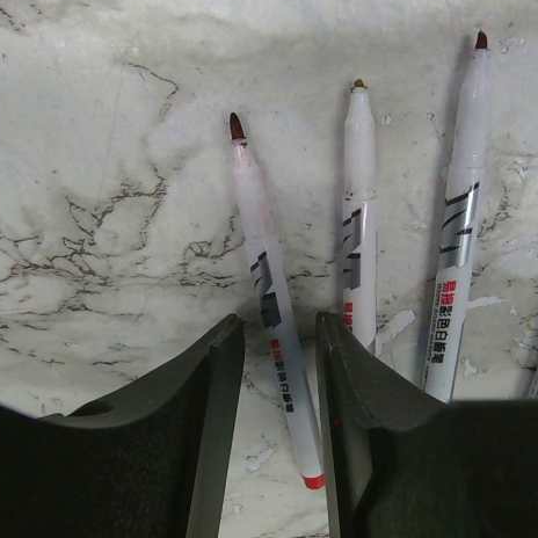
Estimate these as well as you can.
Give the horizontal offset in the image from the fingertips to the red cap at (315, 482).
1.2 cm to the right.
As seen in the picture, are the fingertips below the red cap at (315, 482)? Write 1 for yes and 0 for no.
0.
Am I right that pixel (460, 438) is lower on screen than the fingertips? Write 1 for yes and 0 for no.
1.
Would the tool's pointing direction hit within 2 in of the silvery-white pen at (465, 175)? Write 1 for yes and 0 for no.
0
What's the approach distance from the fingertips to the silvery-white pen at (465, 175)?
Approx. 1.6 cm.
